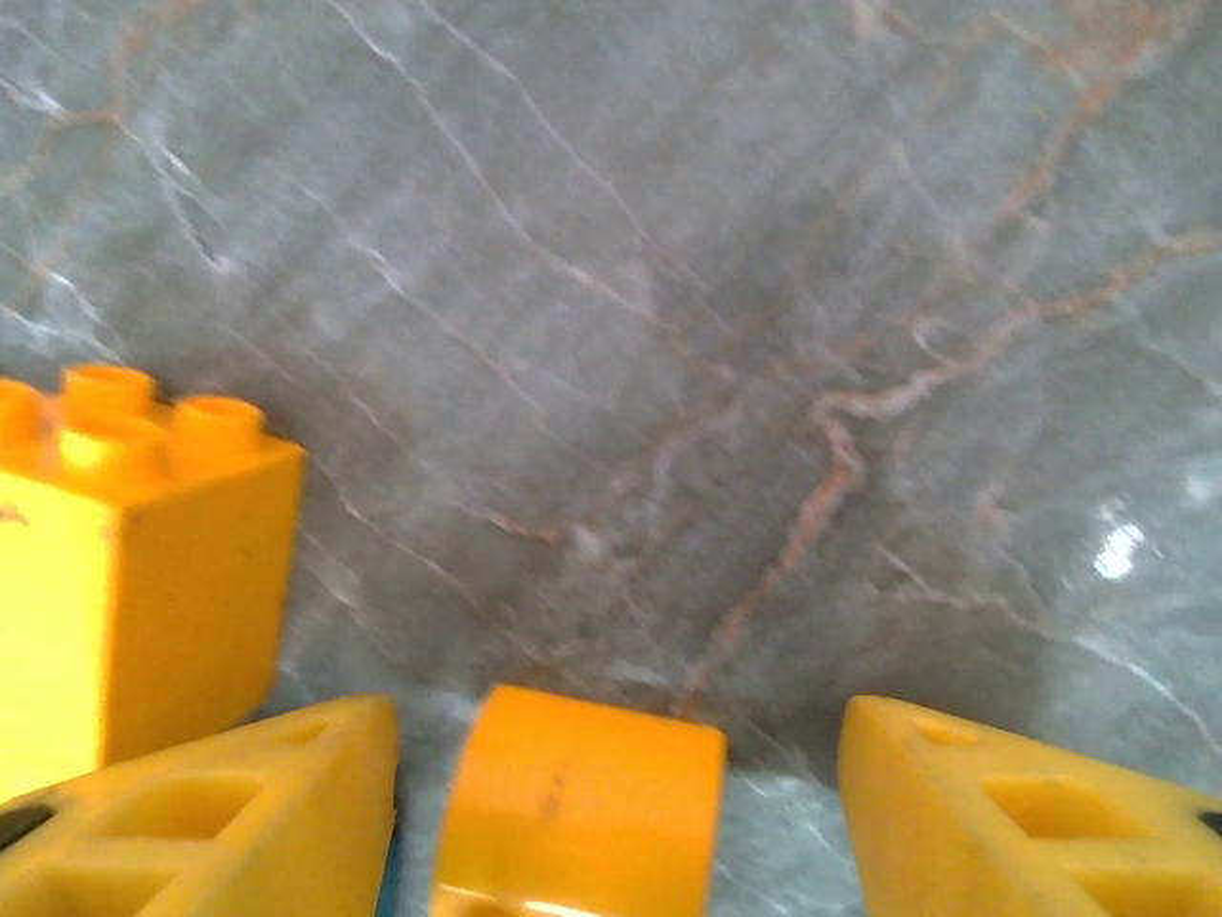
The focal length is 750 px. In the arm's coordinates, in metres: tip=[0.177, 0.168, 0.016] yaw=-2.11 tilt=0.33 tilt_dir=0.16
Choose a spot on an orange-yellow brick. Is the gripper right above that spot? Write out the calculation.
Orange-yellow brick: pixel (579, 805)
Going straight down, the gripper lands at: (621, 733)
Error right in the image ≈ -0.002 m
Error up in the image ≈ -0.004 m
Image right, in the arm's axes = (cos(yaw), sin(yaw)) = (cos(-2.11), sin(-2.11)) = (-0.513, -0.858)
Image up, in the arm's axes = (-sin(yaw), cos(yaw)) = (0.858, -0.513)
Move = error right × image right + error up × image up = -0.002 × (-0.513, -0.858) + (-0.004) × (0.858, -0.513) = (-0.002, 0.004) m
Target = tip + move = (0.177, 0.168) + (-0.002, 0.004) = (0.175, 0.172) m
Distance to move = √((-0.002)² + 0.004²) = 0.004 m
Lined up (within 0.02 m)? 0.004 < 0.02, so yes
